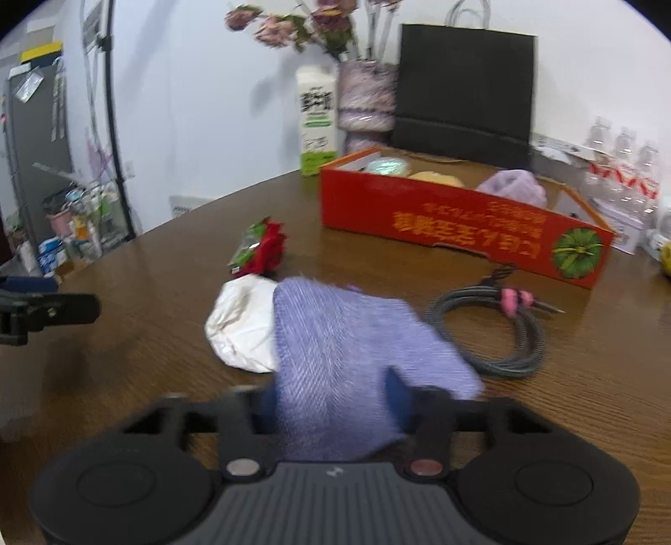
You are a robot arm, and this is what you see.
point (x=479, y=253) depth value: 0.298m
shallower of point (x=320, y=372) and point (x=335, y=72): point (x=320, y=372)
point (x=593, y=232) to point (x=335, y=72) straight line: 0.545m
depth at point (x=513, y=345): 0.196m
